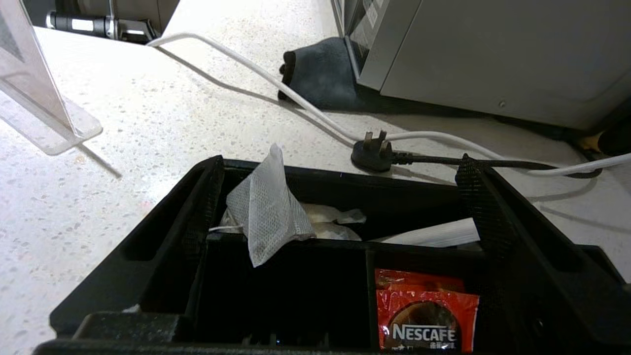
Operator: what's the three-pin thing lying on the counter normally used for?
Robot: it's used to connect an electrical appliance to a wall socket.
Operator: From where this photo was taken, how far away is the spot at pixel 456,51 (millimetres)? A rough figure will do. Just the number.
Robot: 302
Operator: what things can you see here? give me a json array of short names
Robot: ["black organiser box", "red nescafe sachets", "white mesh bag", "black plug", "white cable", "grey metal box-shaped appliance", "dark cloth or glove", "clear plastic stand"]
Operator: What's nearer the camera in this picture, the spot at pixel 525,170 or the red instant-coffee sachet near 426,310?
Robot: red instant-coffee sachet near 426,310
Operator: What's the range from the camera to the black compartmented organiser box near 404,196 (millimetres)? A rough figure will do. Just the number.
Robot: 176
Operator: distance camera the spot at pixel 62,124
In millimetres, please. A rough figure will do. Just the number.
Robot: 251
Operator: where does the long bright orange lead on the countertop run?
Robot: the long lead is actually white, not orange, and it runs across the counter behind the black box.
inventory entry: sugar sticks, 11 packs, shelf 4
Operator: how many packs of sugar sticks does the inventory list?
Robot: the inventory lists 11 packs of sugar sticks.
